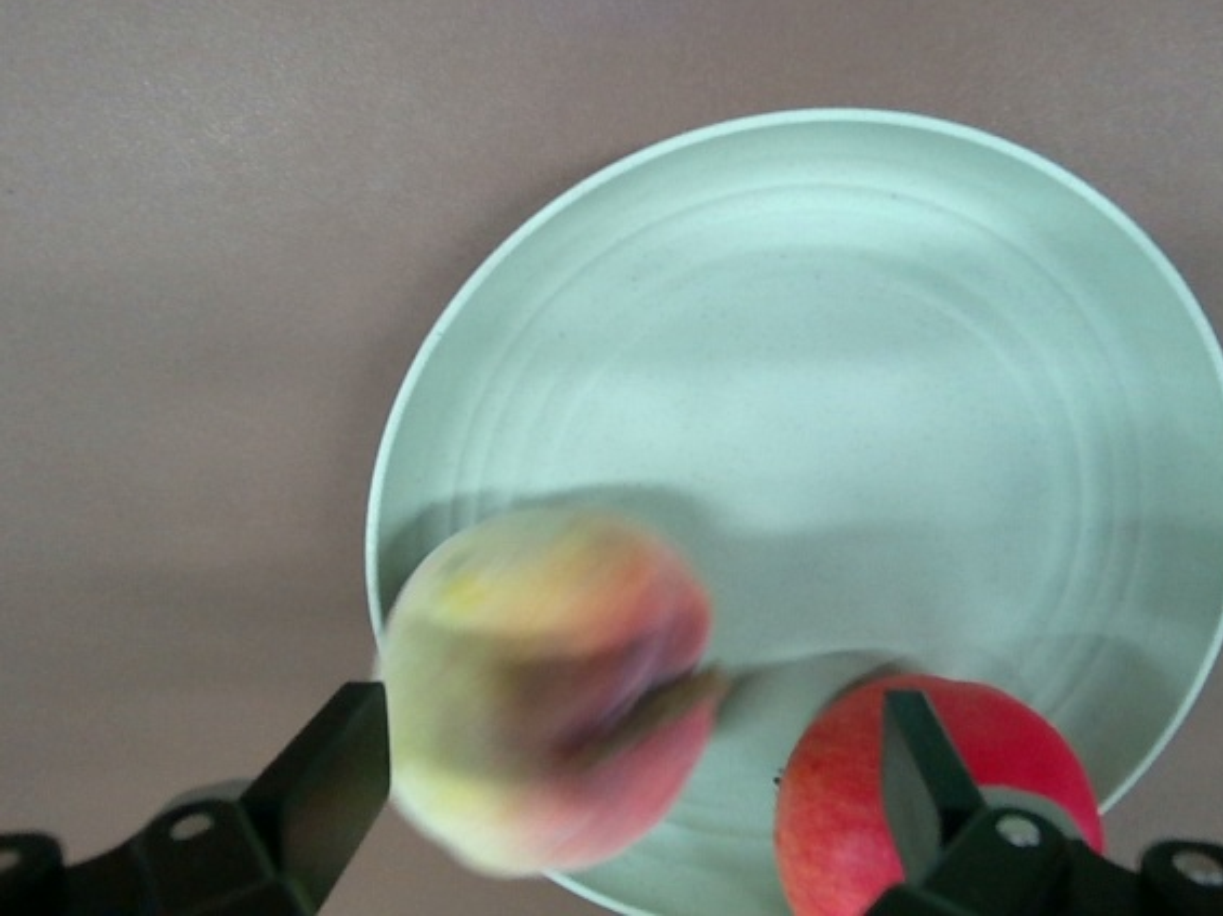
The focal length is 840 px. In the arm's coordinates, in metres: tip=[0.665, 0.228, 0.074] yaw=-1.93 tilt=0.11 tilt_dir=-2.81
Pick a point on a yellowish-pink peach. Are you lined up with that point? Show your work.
Yellowish-pink peach: at (542, 687)
Where the gripper would land: (641, 629)
Error right in the picture ~ -0.022 m
Error up in the picture ~ -0.006 m
Picture right, in the arm's axes = (cos(yaw), sin(yaw)) = (cos(-1.93), sin(-1.93)) = (-0.352, -0.936)
Picture up, in the arm's axes = (-sin(yaw), cos(yaw)) = (0.936, -0.352)
Move = error right * picture right + error up * picture up = -0.022 * (-0.352, -0.936) + (-0.006) * (0.936, -0.352) = (0.002, 0.023) m
Target = tip + move = (0.665, 0.228) + (0.002, 0.023) = (0.667, 0.251) m
Length of the move = sqrt(0.002**2 + 0.023**2) = 0.023 m
Lined up (within 0.02 m)? 0.023 >= 0.02, so no
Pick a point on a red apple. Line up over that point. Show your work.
Red apple: at (836, 830)
Where the gripper would land: (641, 629)
Error right in the picture ~ 0.044 m
Error up in the picture ~ -0.049 m
Picture right, in the arm's axes = (cos(yaw), sin(yaw)) = (cos(-1.93), sin(-1.93)) = (-0.352, -0.936)
Picture up, in the arm's axes = (-sin(yaw), cos(yaw)) = (0.936, -0.352)
Move = error right * picture right + error up * picture up = 0.044 * (-0.352, -0.936) + (-0.049) * (0.936, -0.352) = (-0.061, -0.024) m
Target = tip + move = (0.665, 0.228) + (-0.061, -0.024) = (0.604, 0.204) m
Length of the move = sqrt((-0.061)**2 + (-0.024)**2) = 0.066 m
Lined up before the move (within 0.02 m)? 0.066 >= 0.02, so no
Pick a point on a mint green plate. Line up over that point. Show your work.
Mint green plate: at (869, 416)
Where the gripper would land: (641, 629)
Error right in the picture ~ 0.064 m
Error up in the picture ~ 0.040 m
Picture right, in the arm's axes = (cos(yaw), sin(yaw)) = (cos(-1.93), sin(-1.93)) = (-0.352, -0.936)
Picture up, in the arm's axes = (-sin(yaw), cos(yaw)) = (0.936, -0.352)
Move = error right * picture right + error up * picture up = 0.064 * (-0.352, -0.936) + 0.040 * (0.936, -0.352) = (0.015, -0.074) m
Target = tip + move = (0.665, 0.228) + (0.015, -0.074) = (0.680, 0.154) m
Length of the move = sqrt(0.015**2 + (-0.074)**2) = 0.076 m
Lined up before the move (within 0.02 m)? 0.076 >= 0.02, so no
